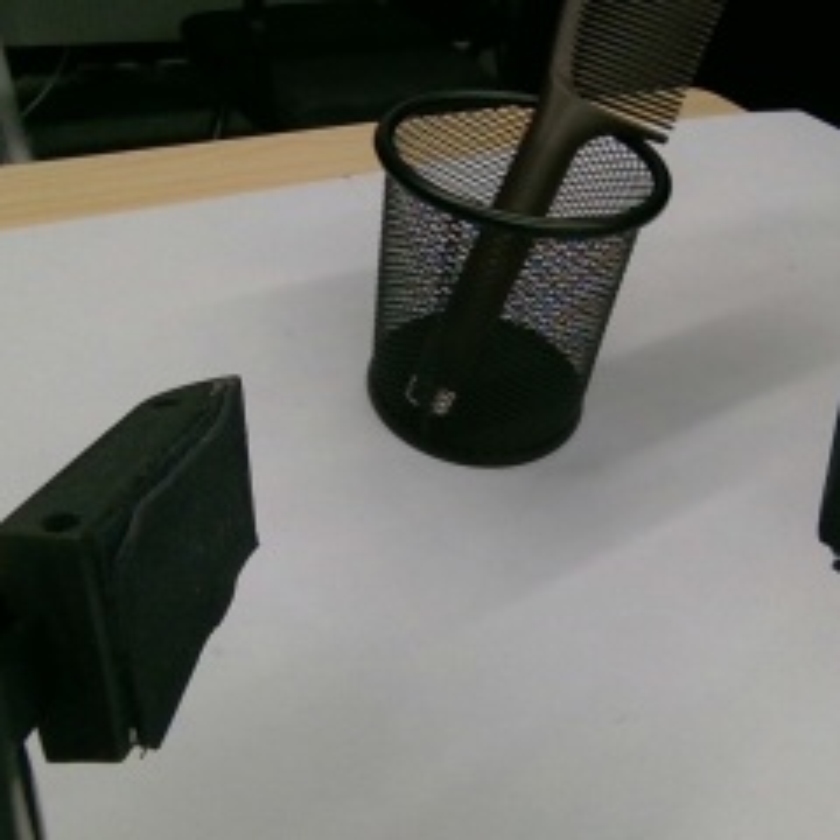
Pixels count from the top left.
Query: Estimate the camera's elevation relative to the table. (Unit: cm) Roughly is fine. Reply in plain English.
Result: The camera is at 20 centimetres.
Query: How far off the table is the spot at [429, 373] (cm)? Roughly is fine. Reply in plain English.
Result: It's 3 centimetres up.
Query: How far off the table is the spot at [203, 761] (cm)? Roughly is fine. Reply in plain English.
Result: Its height is 0 centimetres.
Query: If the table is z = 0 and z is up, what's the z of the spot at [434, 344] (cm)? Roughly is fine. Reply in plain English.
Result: It's 5 centimetres up.
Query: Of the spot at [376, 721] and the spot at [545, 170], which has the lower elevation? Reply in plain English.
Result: It's the spot at [376, 721].
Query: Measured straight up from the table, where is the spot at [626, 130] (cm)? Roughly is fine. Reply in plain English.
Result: Its height is 10 centimetres.
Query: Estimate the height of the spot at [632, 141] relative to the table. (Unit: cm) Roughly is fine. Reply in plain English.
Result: It's 10 centimetres up.
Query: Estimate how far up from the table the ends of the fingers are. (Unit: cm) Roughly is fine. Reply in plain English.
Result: I'd estimate 12 centimetres.
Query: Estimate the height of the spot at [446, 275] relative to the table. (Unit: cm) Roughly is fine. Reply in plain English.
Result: Its height is 7 centimetres.
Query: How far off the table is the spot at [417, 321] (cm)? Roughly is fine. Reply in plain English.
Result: Its height is 5 centimetres.
